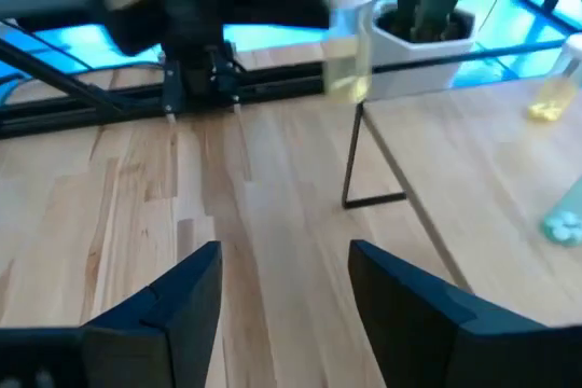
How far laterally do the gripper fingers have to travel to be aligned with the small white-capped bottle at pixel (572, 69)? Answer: 8.5 in right
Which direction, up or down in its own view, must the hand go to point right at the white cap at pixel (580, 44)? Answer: up
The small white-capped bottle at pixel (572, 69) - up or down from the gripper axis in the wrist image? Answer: up
